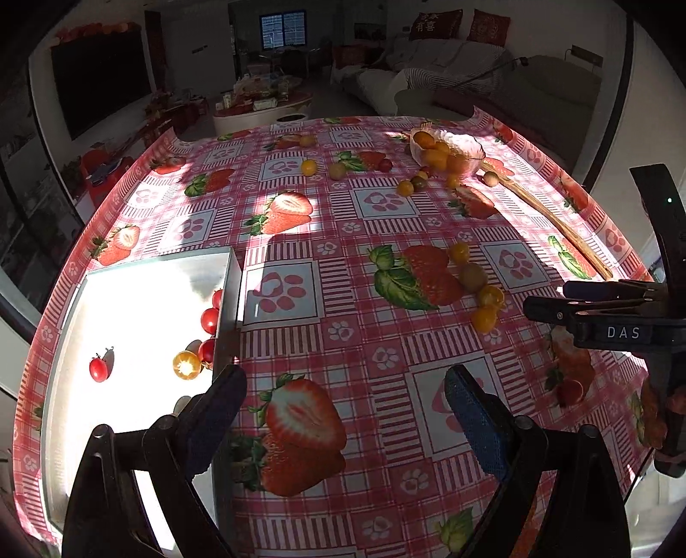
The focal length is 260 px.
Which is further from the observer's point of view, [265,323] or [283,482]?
[265,323]

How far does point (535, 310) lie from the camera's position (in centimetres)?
14.9

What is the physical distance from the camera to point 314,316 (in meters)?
0.21

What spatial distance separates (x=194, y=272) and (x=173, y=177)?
307mm

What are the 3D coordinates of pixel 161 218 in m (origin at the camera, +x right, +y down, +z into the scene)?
(-0.269, -0.110, 0.307)

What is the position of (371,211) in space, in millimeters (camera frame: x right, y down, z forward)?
(30, -95, 296)

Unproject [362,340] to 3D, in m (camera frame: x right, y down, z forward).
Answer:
(0.013, 0.036, 0.199)

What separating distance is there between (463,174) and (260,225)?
290mm

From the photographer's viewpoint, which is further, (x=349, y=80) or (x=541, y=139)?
(x=349, y=80)

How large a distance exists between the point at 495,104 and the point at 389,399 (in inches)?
50.83

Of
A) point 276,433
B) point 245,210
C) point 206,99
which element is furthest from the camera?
point 206,99

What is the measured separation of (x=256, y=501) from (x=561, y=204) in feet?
1.83

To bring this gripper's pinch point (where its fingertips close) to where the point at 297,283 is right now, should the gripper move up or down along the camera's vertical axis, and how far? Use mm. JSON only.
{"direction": "up", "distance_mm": 43}

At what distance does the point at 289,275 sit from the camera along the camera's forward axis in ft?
0.78

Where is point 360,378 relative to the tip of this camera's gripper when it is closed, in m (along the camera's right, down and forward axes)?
(0.011, 0.025, 0.051)

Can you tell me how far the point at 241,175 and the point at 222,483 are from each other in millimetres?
397

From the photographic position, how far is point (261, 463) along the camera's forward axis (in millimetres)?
142

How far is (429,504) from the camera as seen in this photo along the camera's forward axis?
0.408 ft

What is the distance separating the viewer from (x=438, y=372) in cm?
18.2

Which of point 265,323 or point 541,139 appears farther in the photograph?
point 541,139

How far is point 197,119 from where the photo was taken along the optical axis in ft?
8.70

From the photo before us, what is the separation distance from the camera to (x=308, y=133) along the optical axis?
465 millimetres

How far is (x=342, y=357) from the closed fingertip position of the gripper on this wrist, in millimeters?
62

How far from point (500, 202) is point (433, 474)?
357mm

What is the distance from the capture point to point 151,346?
185mm

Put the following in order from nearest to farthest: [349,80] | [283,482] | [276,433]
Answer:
[283,482] → [276,433] → [349,80]

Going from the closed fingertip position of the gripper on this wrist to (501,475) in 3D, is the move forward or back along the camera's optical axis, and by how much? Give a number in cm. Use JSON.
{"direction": "back", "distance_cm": 7.8}
